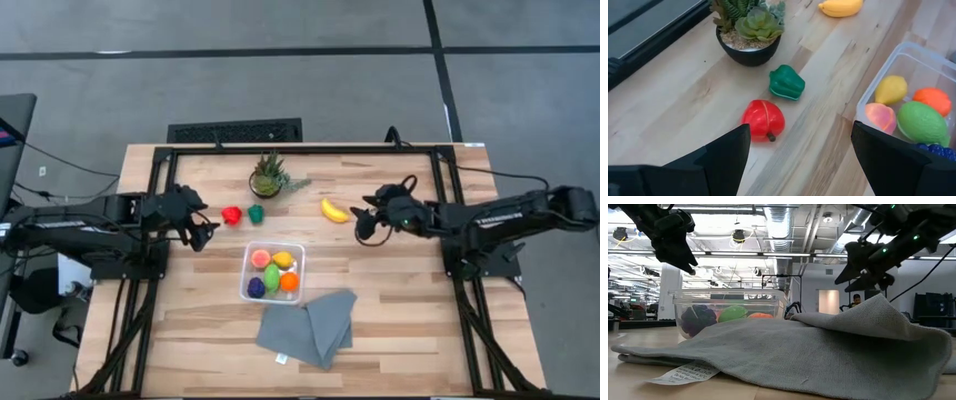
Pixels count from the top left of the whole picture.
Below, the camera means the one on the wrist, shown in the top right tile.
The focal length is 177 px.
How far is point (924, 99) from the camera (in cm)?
26.7
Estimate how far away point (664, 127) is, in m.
0.258
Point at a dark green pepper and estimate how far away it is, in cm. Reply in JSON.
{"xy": [786, 82], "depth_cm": 26.0}
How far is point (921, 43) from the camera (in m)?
0.364
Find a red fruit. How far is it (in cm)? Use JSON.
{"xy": [764, 118], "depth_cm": 22.3}
